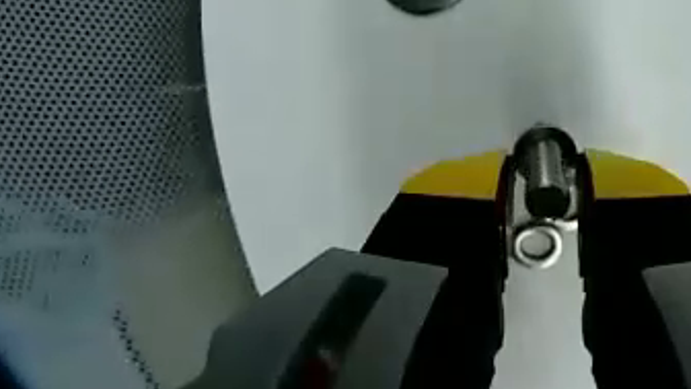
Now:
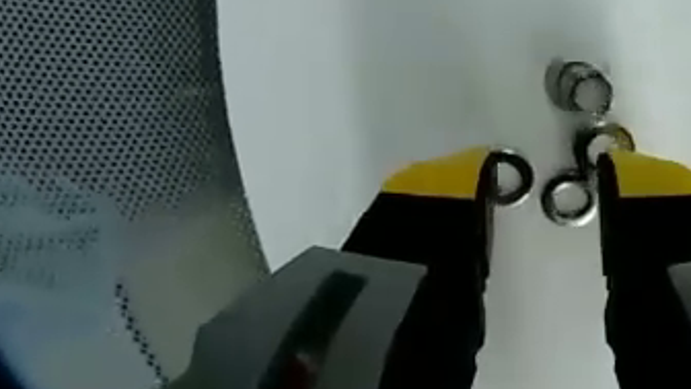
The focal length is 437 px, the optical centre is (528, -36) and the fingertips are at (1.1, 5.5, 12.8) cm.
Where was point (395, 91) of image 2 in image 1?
[376, 132]
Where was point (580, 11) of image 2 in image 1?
[554, 72]
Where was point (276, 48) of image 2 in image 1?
[260, 75]
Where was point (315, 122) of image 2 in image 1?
[299, 149]
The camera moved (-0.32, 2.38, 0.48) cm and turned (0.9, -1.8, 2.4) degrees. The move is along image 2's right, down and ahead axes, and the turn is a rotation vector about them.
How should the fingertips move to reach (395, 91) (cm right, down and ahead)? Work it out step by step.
In image 1: (376, 132)
Lens distortion: too large to triangulate
Depth ≈ 14.0 cm
Right of the camera ≈ -4.6 cm
Down from the camera ≈ 4.4 cm
Offset = (right, down, depth) − fingertips = (-4.6, 4.4, 14.0) − (1.1, 5.5, 12.8) = (-5.7, -1.1, 1.2) cm
Is that point where the fingertips would close? no
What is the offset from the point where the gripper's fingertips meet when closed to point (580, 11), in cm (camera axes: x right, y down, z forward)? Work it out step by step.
In image 1: (554, 72)
Lens distortion: small
Without the rotation = (554, 72) rotated by (-0.9, 1.8, -2.4) degrees = (573, 78)
Disparity in y = 78 − 11 = 67 px
Pixels from centre = 78 − (-36) = 114 px
Depth = (focal length × move down − pixels from centre × move ahead) / disparity = (437 × 2.38 − 114 × 0.48) / 67 = (1040.06 − 54.72) / 67 = 985.34 / 67 = 14.7 cm
Right of the camera = (x − centre x) × depth / focal length = (580 − 528) × 14.7 / 437 = 1.7 cm
Down from the camera = (y − centre y) × depth / focal length = (11 − (-36)) × 14.7 / 437 = 1.6 cm
Offset = (right, down, depth) − fingertips = (1.7, 1.6, 14.7) − (1.1, 5.5, 12.8) = (0.6, -3.9, 1.9) cm
Is that point where the fingertips would close? no
